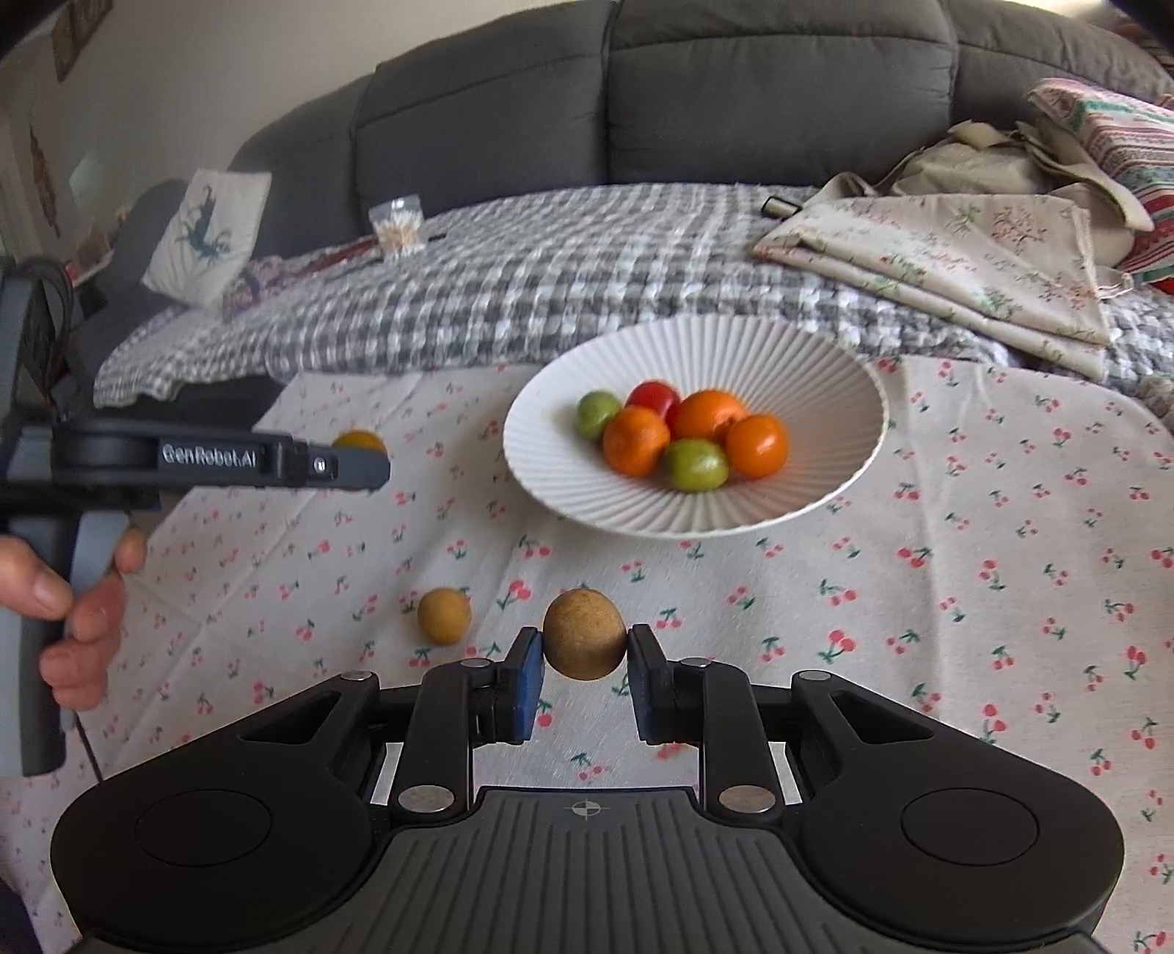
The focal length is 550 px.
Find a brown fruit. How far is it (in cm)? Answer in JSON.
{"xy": [584, 633], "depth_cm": 12.8}
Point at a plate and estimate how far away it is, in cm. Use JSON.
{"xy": [822, 368], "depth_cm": 30.8}
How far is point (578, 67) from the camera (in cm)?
73.6
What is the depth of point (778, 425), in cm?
26.4
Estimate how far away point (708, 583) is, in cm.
25.1
